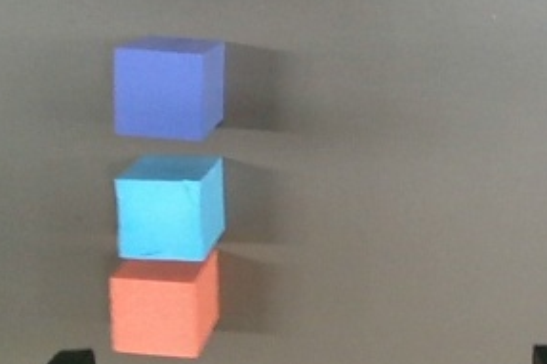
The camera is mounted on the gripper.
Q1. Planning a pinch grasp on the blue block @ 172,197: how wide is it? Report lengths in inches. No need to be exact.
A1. 3 inches

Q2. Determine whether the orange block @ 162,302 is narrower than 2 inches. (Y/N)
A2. N

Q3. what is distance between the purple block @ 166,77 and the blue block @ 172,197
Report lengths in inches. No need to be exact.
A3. 3 inches

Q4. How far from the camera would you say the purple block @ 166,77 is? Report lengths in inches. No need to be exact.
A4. 19 inches

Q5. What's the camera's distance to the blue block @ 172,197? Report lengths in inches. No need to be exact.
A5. 20 inches

